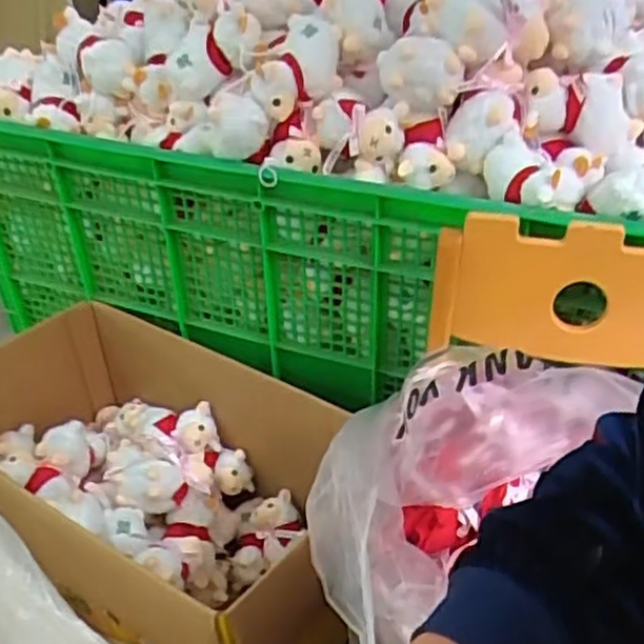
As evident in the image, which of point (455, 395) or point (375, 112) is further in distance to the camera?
point (375, 112)

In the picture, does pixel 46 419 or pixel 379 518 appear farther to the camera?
pixel 46 419

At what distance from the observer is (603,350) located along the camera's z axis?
72.5 cm

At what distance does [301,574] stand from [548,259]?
38.1 centimetres

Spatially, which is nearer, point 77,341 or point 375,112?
point 375,112

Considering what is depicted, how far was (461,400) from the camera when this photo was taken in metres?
0.742

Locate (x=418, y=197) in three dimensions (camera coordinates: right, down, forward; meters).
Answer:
(0.099, -0.126, 0.791)

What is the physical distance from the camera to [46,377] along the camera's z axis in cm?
104.9

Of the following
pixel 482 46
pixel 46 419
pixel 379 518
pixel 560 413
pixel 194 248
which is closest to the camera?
pixel 379 518

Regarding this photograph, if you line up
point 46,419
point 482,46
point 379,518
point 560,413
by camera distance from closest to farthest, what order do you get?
point 379,518 < point 560,413 < point 482,46 < point 46,419

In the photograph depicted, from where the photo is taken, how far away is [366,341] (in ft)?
3.025

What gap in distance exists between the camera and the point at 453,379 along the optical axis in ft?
2.401

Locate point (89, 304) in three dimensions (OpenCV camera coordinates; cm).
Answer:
(-32.1, -2.2, 105.3)

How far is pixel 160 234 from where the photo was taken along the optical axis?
0.968m

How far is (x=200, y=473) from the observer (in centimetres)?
95.8

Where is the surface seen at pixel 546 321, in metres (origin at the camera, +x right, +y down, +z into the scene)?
(0.217, 0.000, 0.730)

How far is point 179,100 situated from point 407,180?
295 millimetres

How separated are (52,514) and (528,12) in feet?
2.296

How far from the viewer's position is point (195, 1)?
904 millimetres

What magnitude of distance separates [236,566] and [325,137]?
55.1cm

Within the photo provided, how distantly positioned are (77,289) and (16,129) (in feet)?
0.770

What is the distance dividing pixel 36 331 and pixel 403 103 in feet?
1.847

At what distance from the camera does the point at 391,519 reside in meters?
0.660
